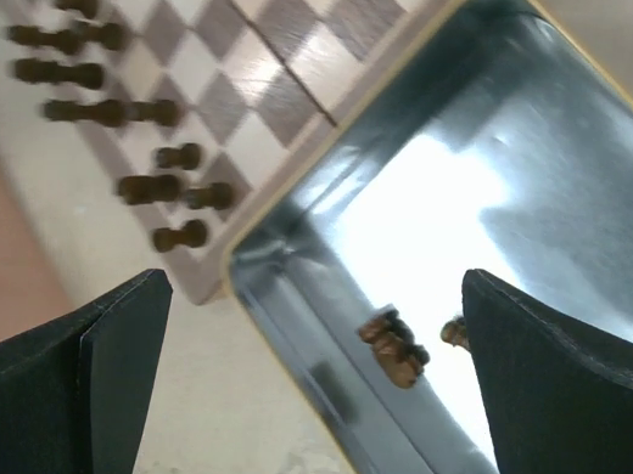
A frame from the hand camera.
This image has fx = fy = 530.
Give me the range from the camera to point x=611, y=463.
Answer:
Around 0.072 m.
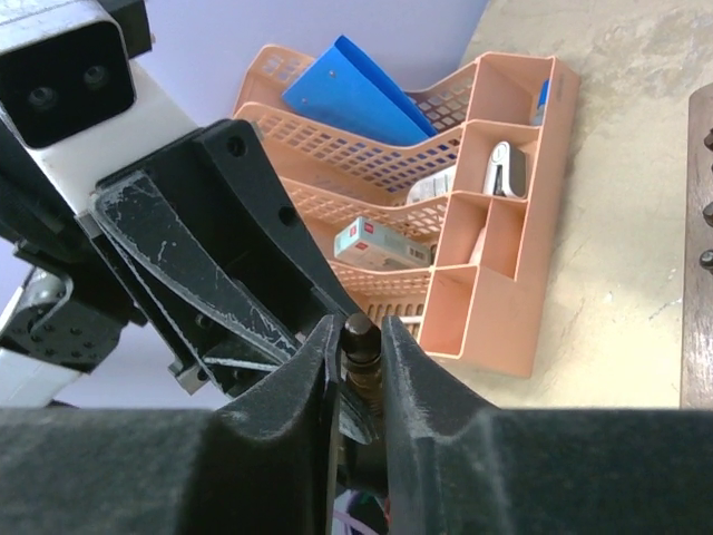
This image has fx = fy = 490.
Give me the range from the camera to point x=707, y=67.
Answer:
Around 0.389 m.
